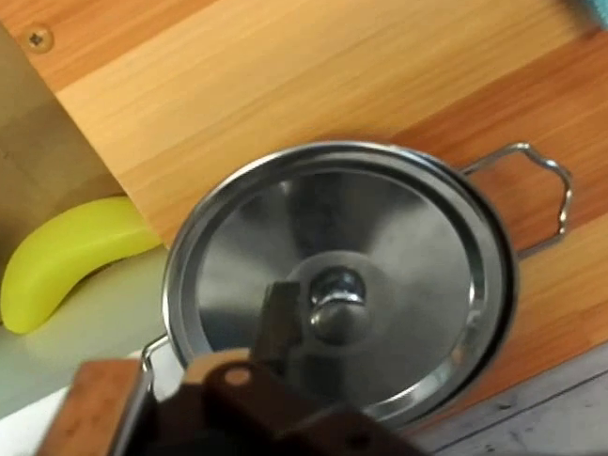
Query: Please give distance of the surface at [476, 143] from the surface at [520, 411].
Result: Somewhere around 102 millimeters.
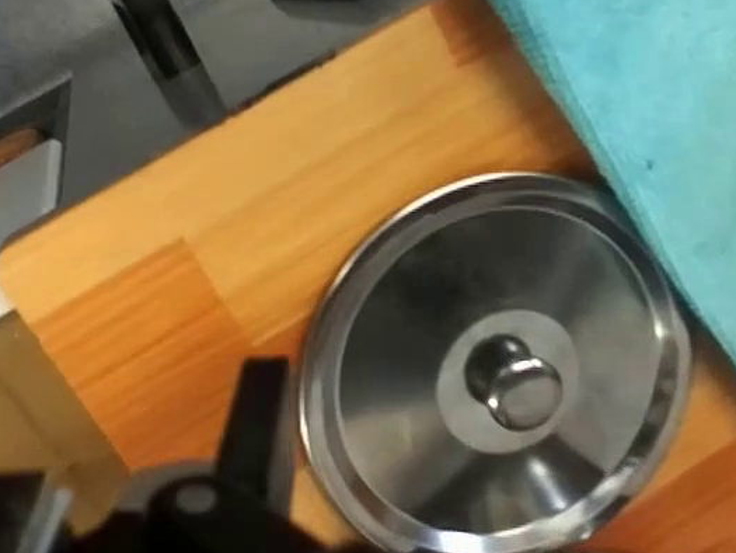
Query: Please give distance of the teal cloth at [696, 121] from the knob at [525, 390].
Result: Somewhere around 73 millimeters.
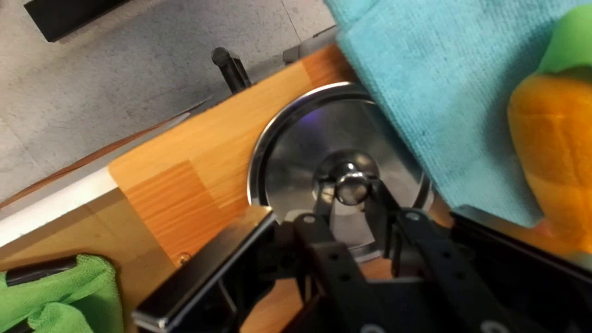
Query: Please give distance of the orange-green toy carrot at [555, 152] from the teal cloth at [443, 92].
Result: Somewhere around 50 millimeters.
